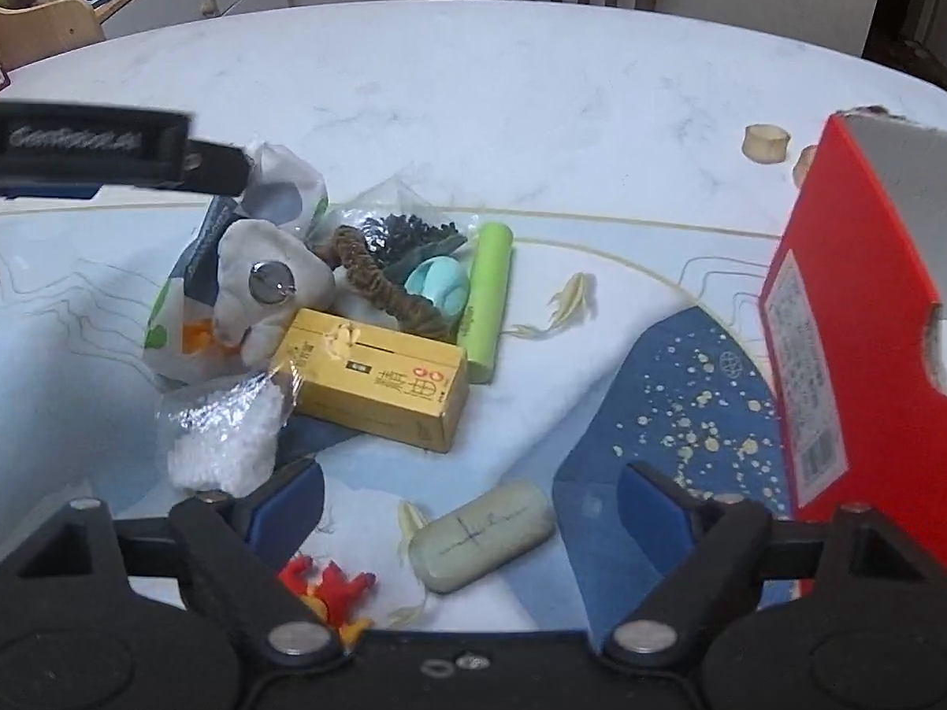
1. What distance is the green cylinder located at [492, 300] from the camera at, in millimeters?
250 millimeters
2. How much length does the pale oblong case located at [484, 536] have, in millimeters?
51 millimeters
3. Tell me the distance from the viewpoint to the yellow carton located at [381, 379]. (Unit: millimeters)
208 millimeters
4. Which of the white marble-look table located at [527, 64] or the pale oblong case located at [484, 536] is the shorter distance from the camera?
the pale oblong case
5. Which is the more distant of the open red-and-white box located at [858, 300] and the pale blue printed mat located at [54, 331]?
the pale blue printed mat
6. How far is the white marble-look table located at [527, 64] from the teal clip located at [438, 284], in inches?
10 inches
